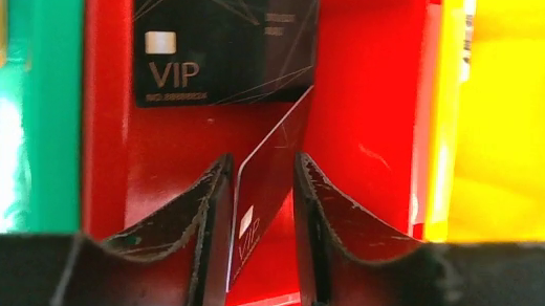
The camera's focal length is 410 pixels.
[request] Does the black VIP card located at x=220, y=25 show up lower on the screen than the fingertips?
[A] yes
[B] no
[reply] [B]
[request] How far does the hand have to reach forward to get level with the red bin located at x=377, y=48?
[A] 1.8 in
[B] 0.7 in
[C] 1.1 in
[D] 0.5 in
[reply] [A]
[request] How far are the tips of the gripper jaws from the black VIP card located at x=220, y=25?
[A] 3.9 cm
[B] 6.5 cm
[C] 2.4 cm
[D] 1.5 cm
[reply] [B]
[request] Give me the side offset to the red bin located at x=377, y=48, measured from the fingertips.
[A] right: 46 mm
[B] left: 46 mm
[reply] [A]
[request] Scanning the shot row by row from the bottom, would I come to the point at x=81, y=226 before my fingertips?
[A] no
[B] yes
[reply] [B]
